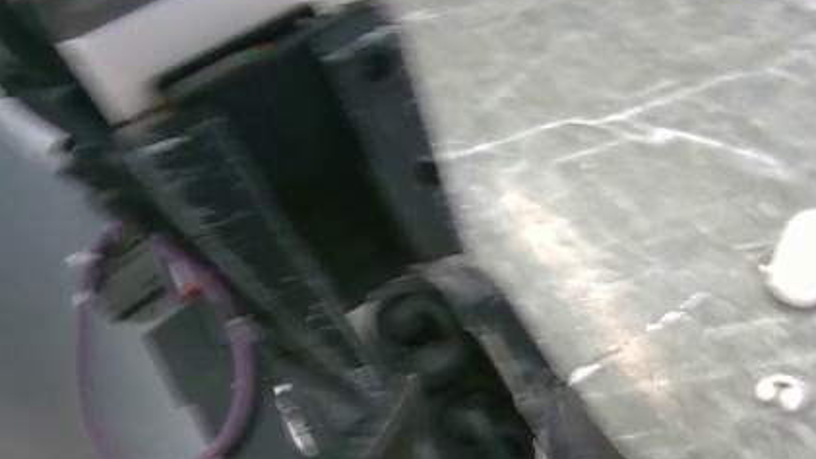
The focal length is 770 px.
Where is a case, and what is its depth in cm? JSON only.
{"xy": [466, 419], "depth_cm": 20.5}
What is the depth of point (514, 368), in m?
0.19
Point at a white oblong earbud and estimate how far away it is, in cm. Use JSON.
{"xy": [791, 397], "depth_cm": 46.7}
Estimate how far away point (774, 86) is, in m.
0.55
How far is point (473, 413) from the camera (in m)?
0.20
